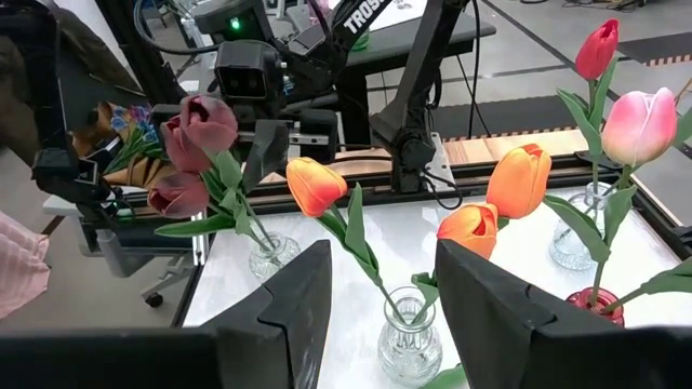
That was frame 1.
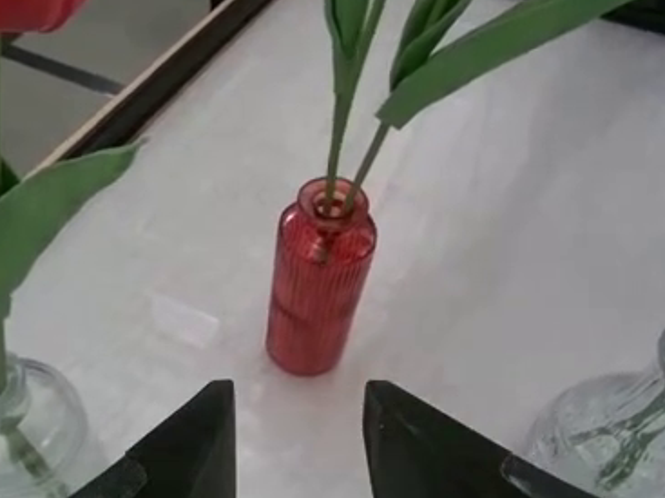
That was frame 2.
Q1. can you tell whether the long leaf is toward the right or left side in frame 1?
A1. right

